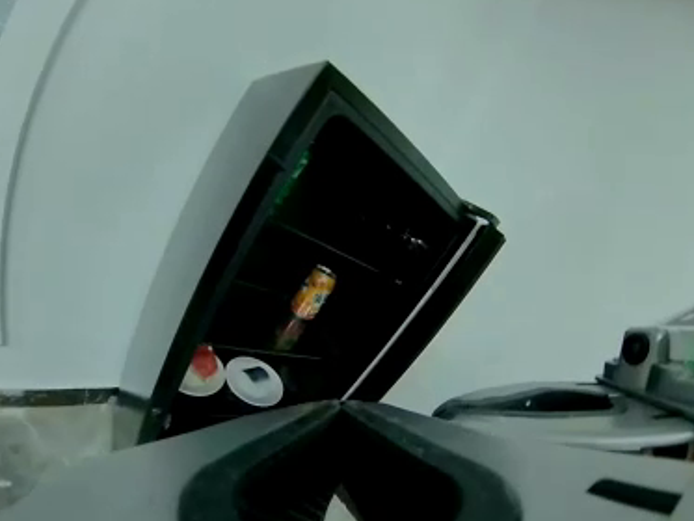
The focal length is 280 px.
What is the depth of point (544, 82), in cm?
63.9
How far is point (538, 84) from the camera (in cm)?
64.9
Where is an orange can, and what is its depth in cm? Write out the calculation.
Position in the image: (320, 280)
Endpoints: (297, 317), (328, 270)
Size in the image = √((328 - 297)² + (317 - 270)²) = 56 px
Physical size ≈ 11.6 cm
Distance from the camera = focal length × physical size / size in the image = 280 × 11.6 / 56 = 58.0 cm
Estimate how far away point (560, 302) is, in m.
0.594
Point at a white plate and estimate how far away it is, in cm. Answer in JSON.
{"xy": [263, 391], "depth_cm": 58.3}
